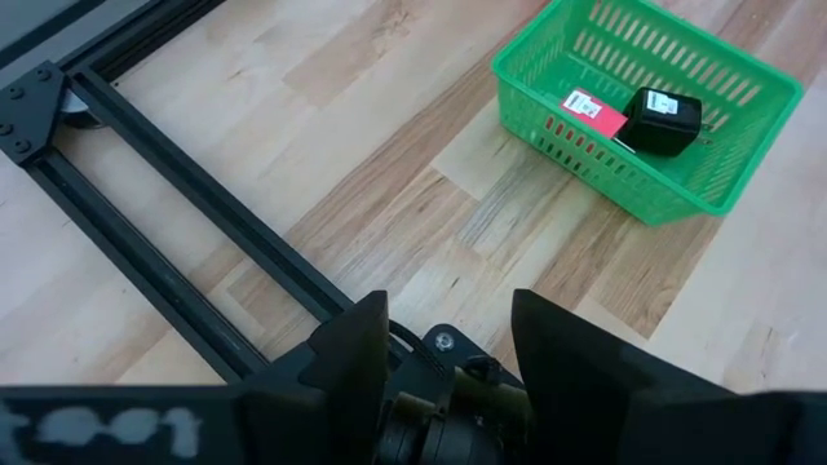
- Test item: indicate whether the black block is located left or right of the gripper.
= right
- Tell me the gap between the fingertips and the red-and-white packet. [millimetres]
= 209
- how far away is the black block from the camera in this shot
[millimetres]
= 262
